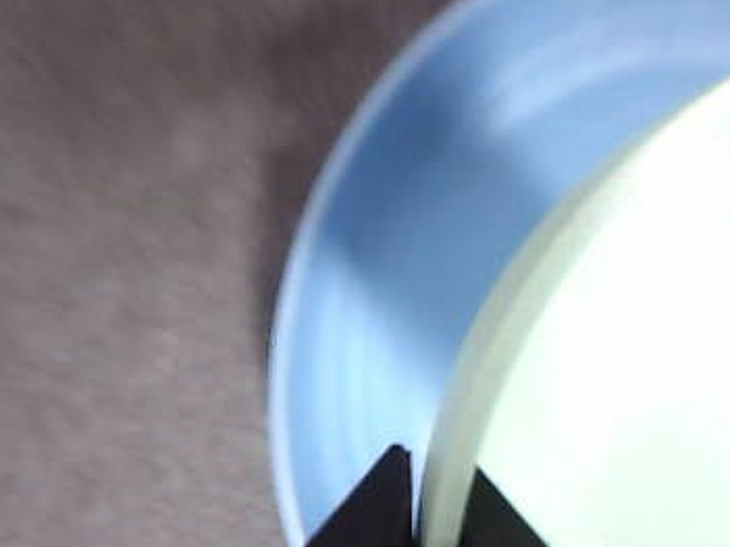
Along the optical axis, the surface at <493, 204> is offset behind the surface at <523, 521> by 4.3 inches.
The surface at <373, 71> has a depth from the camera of 8.2 inches.
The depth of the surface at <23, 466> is 8.2 inches.
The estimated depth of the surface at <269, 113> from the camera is 8.1 inches.
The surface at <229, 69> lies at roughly 8.1 inches from the camera.
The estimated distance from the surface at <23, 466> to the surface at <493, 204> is 4.5 inches.
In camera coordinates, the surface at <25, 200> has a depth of 8.0 inches.
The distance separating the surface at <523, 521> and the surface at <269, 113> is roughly 5.1 inches.
